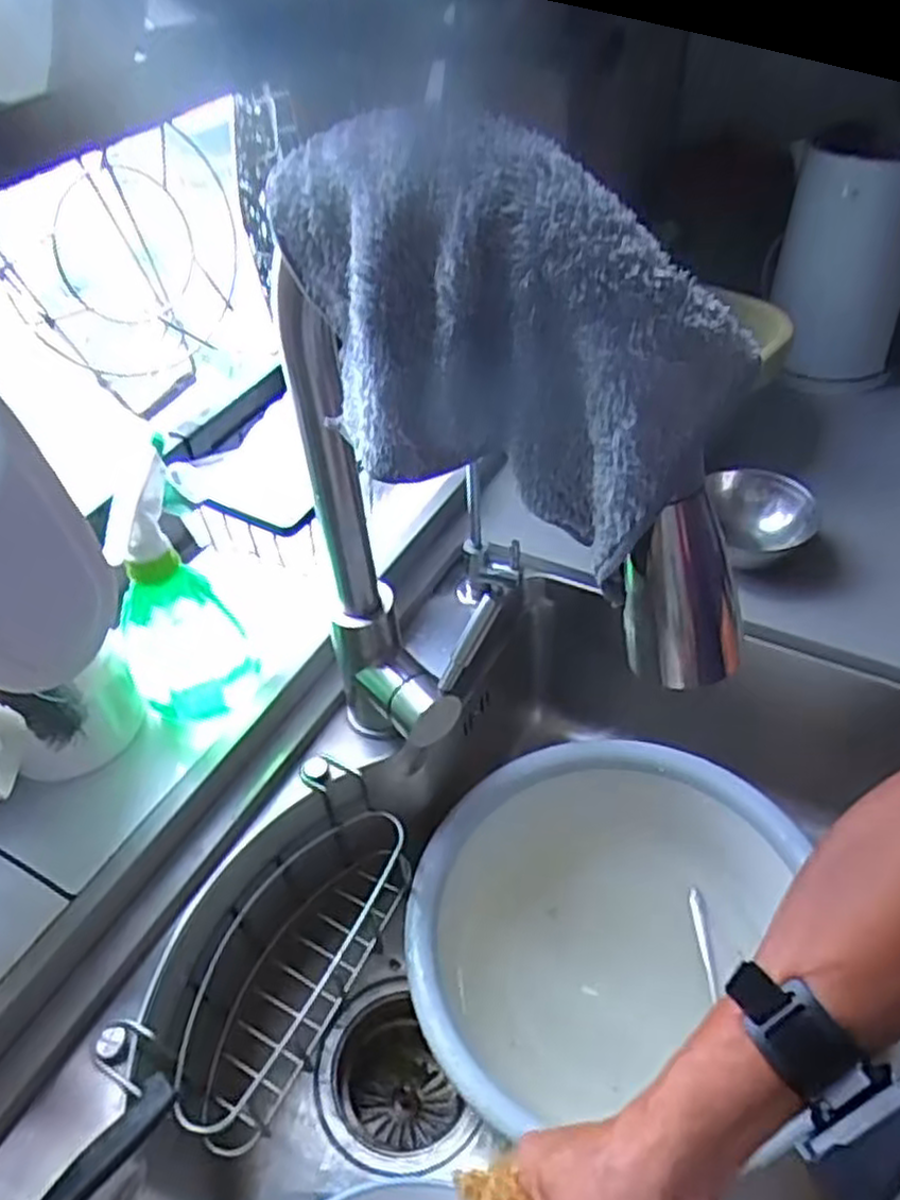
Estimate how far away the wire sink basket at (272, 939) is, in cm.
56.6
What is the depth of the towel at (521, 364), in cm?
31.9
